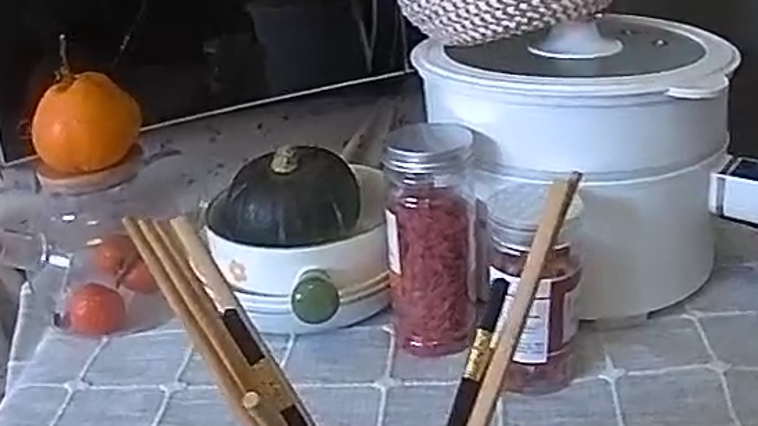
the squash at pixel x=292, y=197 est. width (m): 0.10
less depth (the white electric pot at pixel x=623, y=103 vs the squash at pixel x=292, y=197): white electric pot
